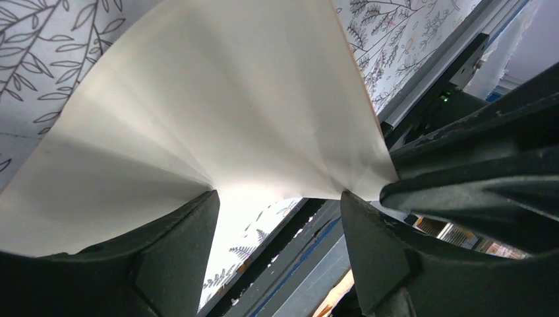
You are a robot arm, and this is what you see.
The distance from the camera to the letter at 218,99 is 117 millimeters.
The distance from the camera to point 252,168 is 159 millimeters.
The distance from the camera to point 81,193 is 99 millimeters.
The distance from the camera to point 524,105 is 96 millimeters.
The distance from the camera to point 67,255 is 64 millimeters.
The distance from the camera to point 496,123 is 97 millimeters.
